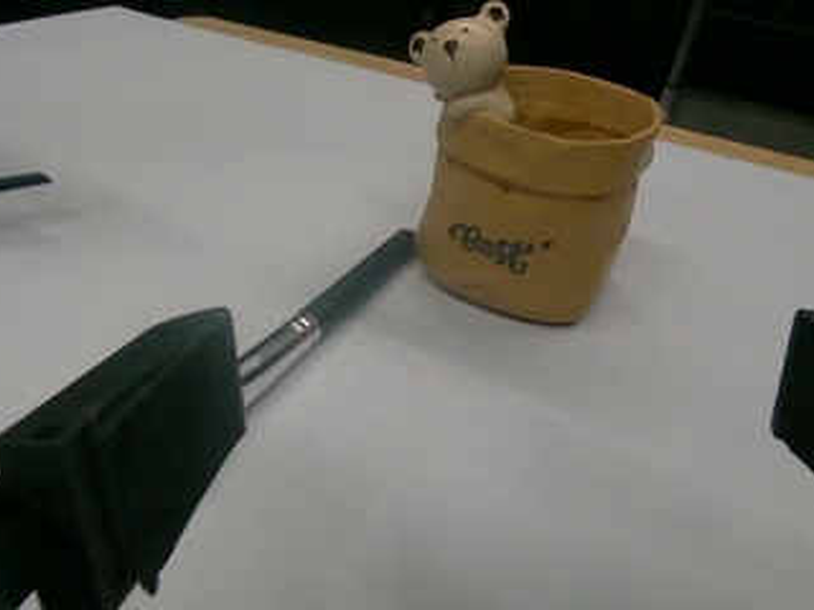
Planning a pinch grasp: is the small tan pot narrower than the 4 cm finger gap? Reply YES or NO. NO
Quick one: depth of the small tan pot? ~18.9 cm
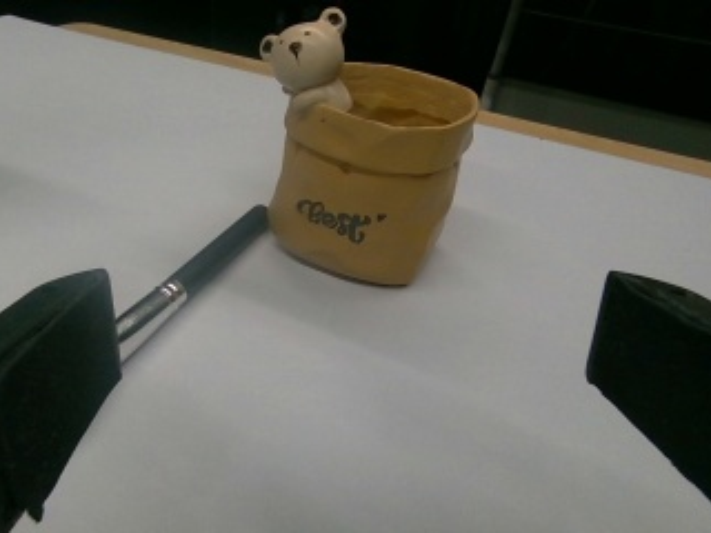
Quick one: depth of the small tan pot? ~18.6 cm
